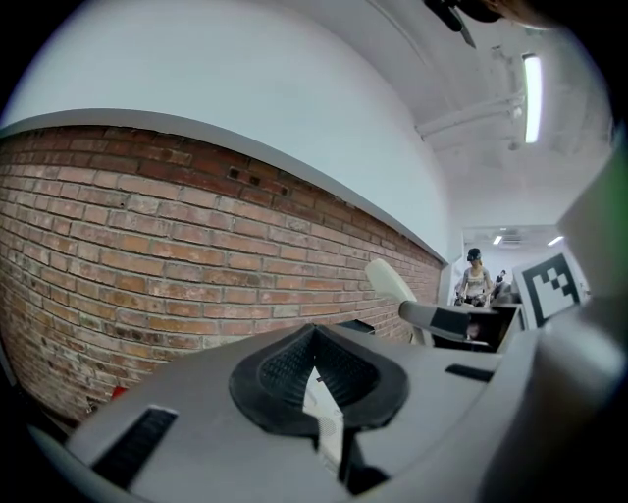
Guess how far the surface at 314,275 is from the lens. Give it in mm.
646

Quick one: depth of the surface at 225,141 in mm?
351

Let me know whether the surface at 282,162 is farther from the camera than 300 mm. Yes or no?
yes

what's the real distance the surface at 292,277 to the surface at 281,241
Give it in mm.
153

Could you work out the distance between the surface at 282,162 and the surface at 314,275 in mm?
465

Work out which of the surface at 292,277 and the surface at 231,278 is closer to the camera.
surface at 231,278

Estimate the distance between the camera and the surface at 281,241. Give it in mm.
556

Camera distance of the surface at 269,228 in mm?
528

